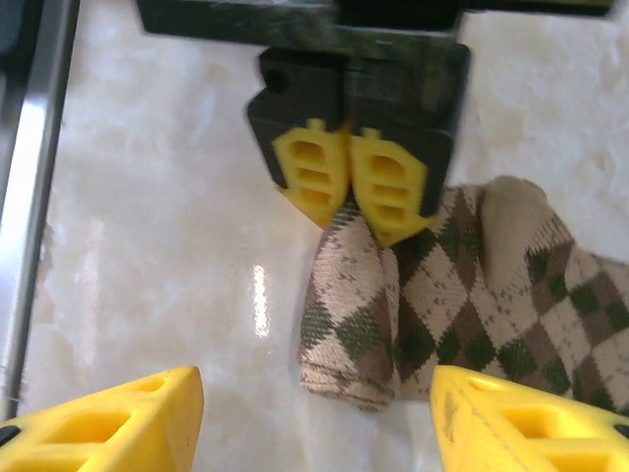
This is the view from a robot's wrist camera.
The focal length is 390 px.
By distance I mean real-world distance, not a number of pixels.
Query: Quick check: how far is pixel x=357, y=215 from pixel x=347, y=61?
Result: about 2.1 inches
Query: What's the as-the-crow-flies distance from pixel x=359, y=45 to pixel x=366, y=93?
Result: about 0.4 inches
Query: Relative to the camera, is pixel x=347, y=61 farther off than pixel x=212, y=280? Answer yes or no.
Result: no
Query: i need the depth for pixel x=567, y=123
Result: about 8.2 inches
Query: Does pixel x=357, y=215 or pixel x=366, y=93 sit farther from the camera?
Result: pixel x=357, y=215
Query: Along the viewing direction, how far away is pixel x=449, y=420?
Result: about 3.4 inches
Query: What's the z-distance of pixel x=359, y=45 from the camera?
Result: about 2.9 inches
